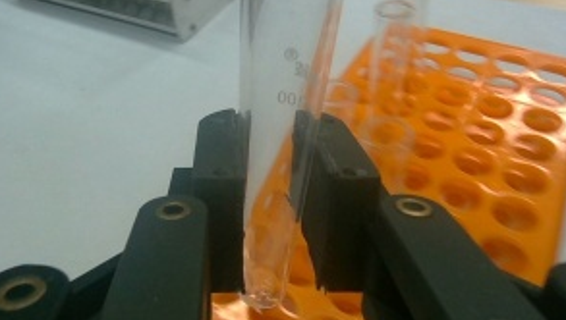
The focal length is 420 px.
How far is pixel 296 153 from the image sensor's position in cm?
8.1

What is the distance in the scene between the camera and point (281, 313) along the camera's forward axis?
0.160m

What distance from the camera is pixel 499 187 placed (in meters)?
0.198

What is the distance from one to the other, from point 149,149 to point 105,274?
9.00 inches

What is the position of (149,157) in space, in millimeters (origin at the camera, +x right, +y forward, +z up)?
(-92, 280, 2)

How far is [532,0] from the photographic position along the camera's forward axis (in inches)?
17.51

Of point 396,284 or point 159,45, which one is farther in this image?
point 159,45

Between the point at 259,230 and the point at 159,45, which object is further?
the point at 159,45

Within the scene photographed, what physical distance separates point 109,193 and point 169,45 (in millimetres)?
170

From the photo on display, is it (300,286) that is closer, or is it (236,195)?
(236,195)

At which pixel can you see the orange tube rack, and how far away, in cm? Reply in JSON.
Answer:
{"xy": [505, 141], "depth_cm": 21.9}

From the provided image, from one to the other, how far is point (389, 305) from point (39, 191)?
0.256 metres

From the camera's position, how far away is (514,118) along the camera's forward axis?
9.03 inches

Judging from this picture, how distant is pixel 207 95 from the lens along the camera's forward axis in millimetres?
323

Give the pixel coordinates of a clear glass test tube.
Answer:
(290, 64)

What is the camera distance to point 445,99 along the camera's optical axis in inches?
9.64

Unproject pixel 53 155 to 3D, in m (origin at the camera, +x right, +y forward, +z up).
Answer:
(-0.163, 0.282, 0.003)

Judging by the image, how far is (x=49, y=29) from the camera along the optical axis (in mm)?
396

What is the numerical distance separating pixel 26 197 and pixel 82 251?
0.211 ft
